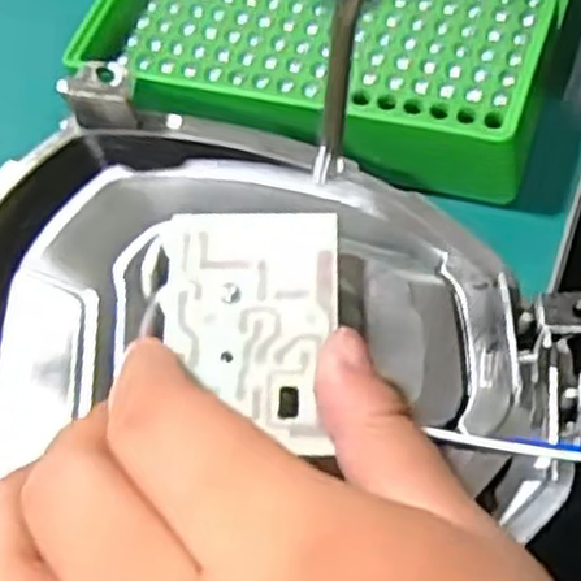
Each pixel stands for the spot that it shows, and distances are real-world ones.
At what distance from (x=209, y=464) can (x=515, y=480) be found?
0.292 ft

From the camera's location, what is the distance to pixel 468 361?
8.87 inches

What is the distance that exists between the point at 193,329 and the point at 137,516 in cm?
6.0

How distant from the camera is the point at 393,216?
24.6 centimetres

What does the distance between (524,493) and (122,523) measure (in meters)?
0.100

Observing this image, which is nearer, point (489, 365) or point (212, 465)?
point (212, 465)

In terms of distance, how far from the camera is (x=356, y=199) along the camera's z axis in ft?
0.813

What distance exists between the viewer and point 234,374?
0.209 meters

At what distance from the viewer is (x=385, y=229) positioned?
0.805ft

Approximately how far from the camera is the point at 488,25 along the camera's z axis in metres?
0.282

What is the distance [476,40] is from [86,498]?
7.17 inches

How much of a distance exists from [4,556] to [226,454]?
43 mm

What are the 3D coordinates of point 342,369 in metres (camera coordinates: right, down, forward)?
(0.011, 0.017, 0.198)

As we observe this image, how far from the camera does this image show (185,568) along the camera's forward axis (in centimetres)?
15.5

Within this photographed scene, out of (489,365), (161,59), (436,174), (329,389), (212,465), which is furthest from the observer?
(161,59)

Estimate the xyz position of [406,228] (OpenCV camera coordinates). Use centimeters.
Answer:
(3.0, -1.6, 24.4)

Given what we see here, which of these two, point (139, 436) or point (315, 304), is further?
point (315, 304)

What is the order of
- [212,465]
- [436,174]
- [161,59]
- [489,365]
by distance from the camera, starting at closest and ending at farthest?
[212,465], [489,365], [436,174], [161,59]

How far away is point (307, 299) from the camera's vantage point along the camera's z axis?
217mm

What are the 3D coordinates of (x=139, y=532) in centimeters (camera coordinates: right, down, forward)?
(-2.5, 4.1, 16.2)

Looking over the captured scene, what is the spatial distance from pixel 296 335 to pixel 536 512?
0.228 feet

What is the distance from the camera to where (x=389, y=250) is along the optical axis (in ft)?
0.799

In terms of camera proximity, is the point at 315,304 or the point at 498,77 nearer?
the point at 315,304
